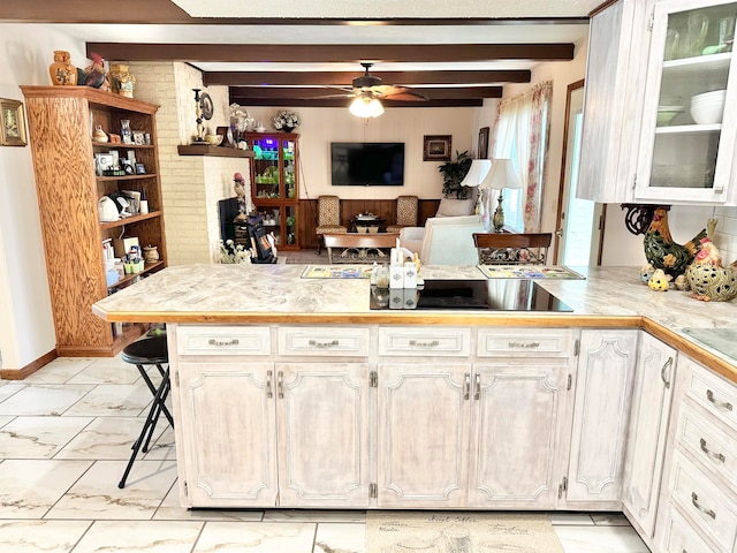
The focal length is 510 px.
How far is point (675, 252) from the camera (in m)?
2.35
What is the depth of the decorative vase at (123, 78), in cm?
445.7
